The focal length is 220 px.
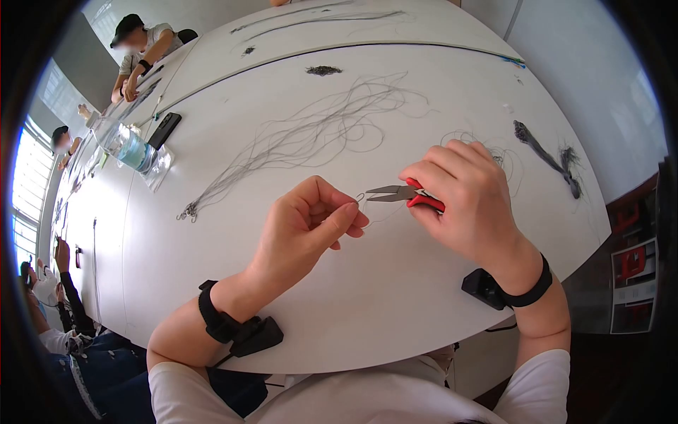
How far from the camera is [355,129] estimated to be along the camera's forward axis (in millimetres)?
318

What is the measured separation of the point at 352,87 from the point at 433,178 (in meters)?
0.28

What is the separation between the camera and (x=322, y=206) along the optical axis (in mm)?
216

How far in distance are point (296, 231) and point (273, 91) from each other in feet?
1.07

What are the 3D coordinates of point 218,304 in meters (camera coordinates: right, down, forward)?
(-0.121, 0.090, 0.170)

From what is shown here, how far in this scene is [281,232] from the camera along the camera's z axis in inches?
6.83

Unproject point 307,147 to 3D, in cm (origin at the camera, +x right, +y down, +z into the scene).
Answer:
(-5.5, -9.6, 31.1)

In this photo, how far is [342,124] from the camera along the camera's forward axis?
12.68 inches

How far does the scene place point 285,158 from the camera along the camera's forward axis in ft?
1.01

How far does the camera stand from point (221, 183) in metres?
0.30

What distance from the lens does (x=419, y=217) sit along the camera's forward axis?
0.19 meters

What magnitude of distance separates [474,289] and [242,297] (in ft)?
0.80

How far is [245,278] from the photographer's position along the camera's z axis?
0.17 metres

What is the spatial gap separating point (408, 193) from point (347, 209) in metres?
0.06

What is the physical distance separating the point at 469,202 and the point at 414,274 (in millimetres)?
130

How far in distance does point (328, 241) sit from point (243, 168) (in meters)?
0.21

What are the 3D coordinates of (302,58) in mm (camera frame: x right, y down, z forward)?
(-94, -343, 390)

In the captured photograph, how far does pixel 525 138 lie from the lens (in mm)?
297
